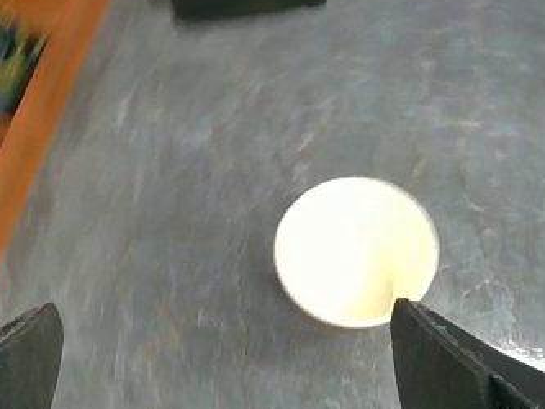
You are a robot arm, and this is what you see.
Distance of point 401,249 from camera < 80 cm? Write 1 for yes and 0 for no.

1

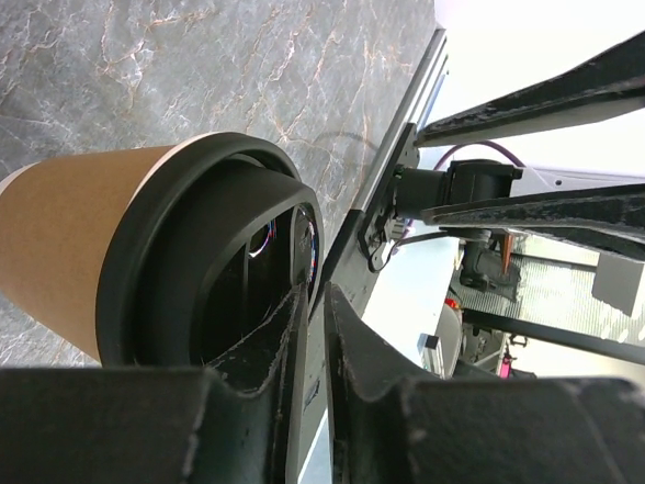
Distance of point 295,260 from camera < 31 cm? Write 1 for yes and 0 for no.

1

